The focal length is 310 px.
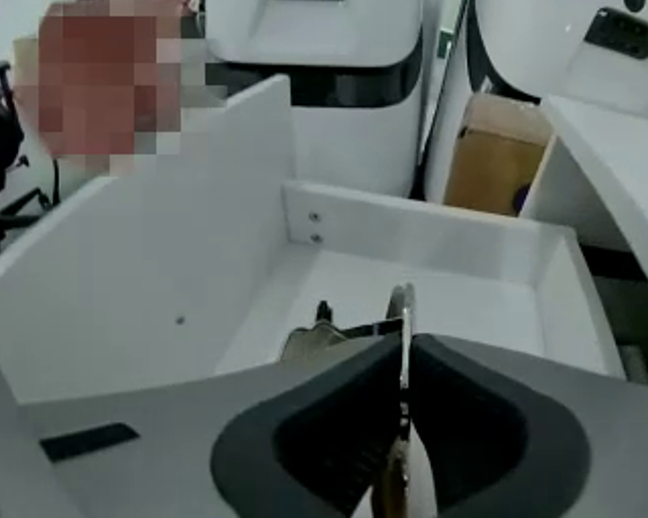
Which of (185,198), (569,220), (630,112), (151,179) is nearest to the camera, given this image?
(151,179)

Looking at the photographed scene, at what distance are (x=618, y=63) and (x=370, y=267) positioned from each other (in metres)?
0.635

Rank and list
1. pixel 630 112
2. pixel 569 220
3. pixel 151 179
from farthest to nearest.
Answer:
pixel 630 112 → pixel 569 220 → pixel 151 179

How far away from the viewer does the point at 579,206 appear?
9.21 inches

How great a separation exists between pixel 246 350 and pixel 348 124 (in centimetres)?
56.9

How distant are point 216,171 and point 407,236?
194 mm

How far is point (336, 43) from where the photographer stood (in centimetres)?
54.7

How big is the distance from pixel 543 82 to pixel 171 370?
0.704 meters

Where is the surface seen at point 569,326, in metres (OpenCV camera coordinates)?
(0.199, 0.068, 0.208)

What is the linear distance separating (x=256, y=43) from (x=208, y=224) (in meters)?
0.552

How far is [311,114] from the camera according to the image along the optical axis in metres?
0.667

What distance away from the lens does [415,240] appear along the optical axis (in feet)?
1.022

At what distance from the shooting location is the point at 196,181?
0.200 metres

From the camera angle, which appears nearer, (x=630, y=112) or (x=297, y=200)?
(x=297, y=200)

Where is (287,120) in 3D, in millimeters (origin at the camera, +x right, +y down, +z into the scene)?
(-41, -133, 285)

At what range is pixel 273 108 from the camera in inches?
10.07

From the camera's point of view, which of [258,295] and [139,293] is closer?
[139,293]

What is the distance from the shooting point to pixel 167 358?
22.1 cm

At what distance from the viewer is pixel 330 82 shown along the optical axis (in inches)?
24.11

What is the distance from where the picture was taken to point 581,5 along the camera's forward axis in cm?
29.4

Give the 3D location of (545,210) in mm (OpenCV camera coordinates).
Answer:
(220, -41, 252)

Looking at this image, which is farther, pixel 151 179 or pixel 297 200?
pixel 297 200

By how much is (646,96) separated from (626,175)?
63.9 centimetres
